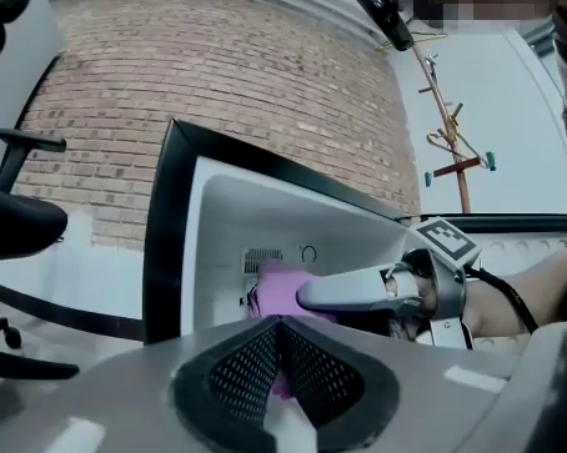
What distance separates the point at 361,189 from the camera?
3.511 ft

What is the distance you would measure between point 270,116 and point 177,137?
964mm

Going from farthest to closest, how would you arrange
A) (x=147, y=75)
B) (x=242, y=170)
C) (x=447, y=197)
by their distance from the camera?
(x=447, y=197)
(x=147, y=75)
(x=242, y=170)

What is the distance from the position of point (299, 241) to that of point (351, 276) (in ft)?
0.929

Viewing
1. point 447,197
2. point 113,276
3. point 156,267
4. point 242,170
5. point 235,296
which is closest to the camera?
point 156,267

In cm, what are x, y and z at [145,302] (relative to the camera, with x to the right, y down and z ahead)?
(-7.4, 4.1, 8.4)

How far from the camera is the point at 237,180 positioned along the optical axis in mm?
128

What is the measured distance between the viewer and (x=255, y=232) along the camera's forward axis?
0.368 m

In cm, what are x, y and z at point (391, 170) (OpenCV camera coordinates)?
(75.8, -39.3, 119.5)

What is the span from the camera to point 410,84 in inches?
51.82

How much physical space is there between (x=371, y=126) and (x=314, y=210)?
1.325 meters

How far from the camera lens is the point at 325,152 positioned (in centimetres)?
100.2

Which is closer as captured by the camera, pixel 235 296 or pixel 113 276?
pixel 235 296

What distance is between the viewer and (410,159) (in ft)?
4.271

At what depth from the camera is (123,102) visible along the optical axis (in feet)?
2.104

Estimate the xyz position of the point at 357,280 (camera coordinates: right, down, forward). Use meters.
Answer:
(0.062, 0.045, 0.149)

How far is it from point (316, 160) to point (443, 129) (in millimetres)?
1123

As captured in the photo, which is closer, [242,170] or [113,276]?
[242,170]

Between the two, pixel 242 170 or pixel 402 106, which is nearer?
pixel 242 170

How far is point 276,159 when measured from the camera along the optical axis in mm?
143

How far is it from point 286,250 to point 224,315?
18.7 cm

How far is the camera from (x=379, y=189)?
3.698 ft

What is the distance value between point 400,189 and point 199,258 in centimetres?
136.7
